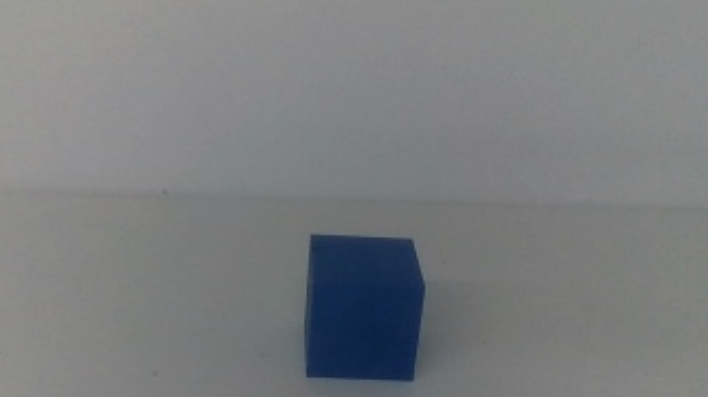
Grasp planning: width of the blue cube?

~51 millimeters

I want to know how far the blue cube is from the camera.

~438 millimeters

